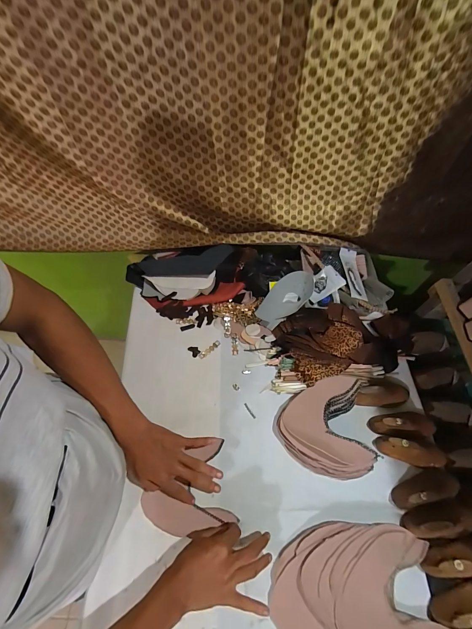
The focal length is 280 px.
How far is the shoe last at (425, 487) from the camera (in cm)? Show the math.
Edges: (389, 499), (458, 480)
True span ≈ 13.8 cm
Span in the image = √((458 - 389)² + (499 - 480)²) = 72 px
Distance = focal length × true span / span in the image = 280 × 13.8 / 72 = 53.7 cm
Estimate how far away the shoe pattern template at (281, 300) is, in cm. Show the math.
Edges: (261, 322), (310, 274)
True span ≈ 17.3 cm
Span in the image = √((310 - 261)² + (322 - 274)²) = 69 px
Distance = focal length × true span / span in the image = 280 × 17.3 / 69 = 70.2 cm
